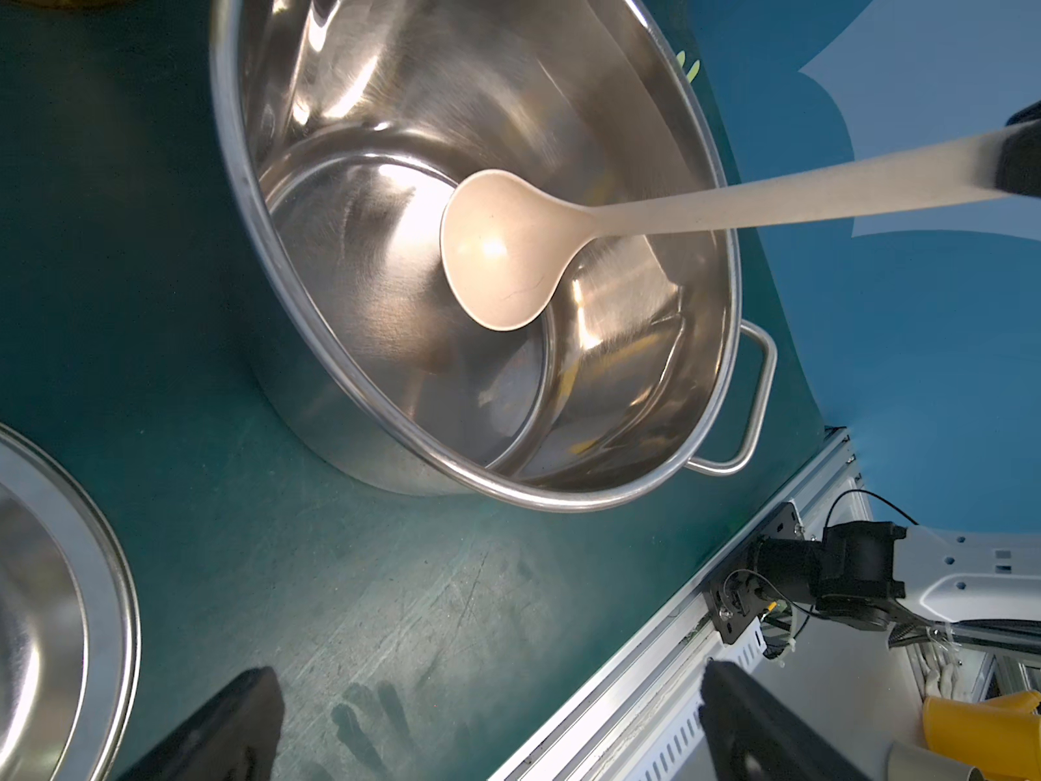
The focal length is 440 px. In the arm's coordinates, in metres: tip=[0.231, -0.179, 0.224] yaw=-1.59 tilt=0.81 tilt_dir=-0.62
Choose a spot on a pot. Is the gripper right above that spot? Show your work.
Pot: at (371, 99)
Going straight down, the gripper lands at: (321, 553)
Offset right in the image: about 0.005 m
Offset up in the image: about 0.263 m
Image right, in the arm's axes = (cos(yaw), sin(yaw)) = (cos(-1.59), sin(-1.59)) = (-0.019, -1.000)
Image up, in the arm's axes = (-sin(yaw), cos(yaw)) = (1.000, -0.019)
Move = offset right * image right + offset up * image up = 0.005 * (-0.019, -1.000) + 0.263 * (1.000, -0.019) = (0.263, -0.010) m
Target = tip + move = (0.231, -0.179) + (0.263, -0.010) = (0.494, -0.189) m
Distance to move = sqrt(0.263^2 + (-0.010)^2) = 0.263 m
Lined up (within 0.02 m)? 0.263 >= 0.02, so no
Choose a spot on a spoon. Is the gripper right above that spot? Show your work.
Spoon: at (514, 234)
Going straight down, the gripper lands at: (321, 553)
Offset right in the image: about 0.086 m
Offset up in the image: about 0.180 m
Image right, in the arm's axes = (cos(yaw), sin(yaw)) = (cos(-1.59), sin(-1.59)) = (-0.019, -1.000)
Image up, in the arm's axes = (-sin(yaw), cos(yaw)) = (1.000, -0.019)
Move = offset right * image right + offset up * image up = 0.086 * (-0.019, -1.000) + 0.180 * (1.000, -0.019) = (0.178, -0.089) m
Target = tip + move = (0.231, -0.179) + (0.178, -0.089) = (0.409, -0.268) m
Distance to move = sqrt(0.178^2 + (-0.089)^2) = 0.199 m
Lined up (within 0.02 m)? 0.199 >= 0.02, so no
